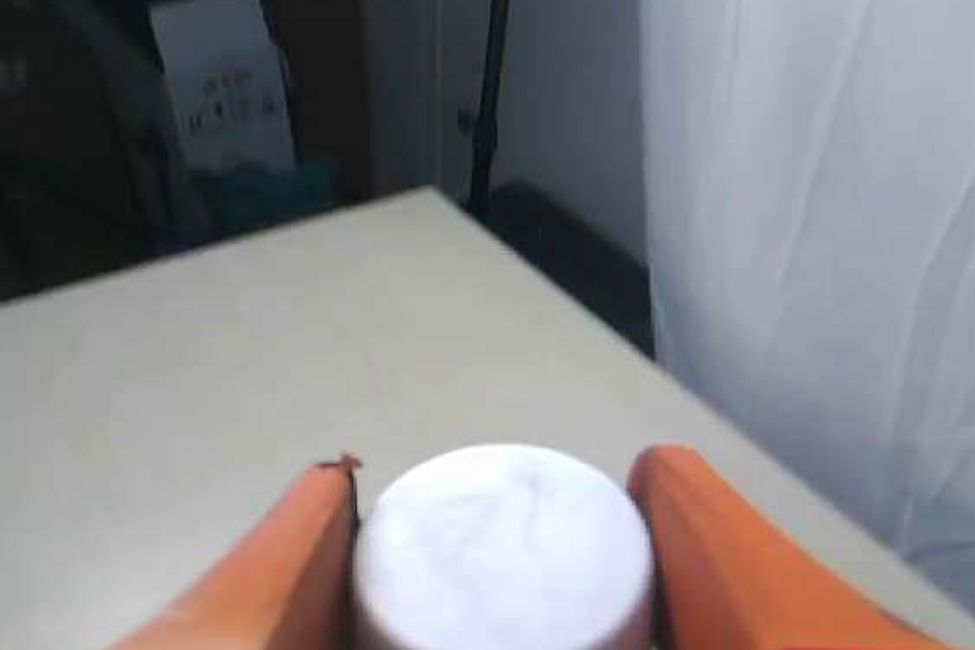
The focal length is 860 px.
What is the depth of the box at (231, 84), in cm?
153.4
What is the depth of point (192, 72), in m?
1.464
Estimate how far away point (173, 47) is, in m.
1.426
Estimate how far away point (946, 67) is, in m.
0.528
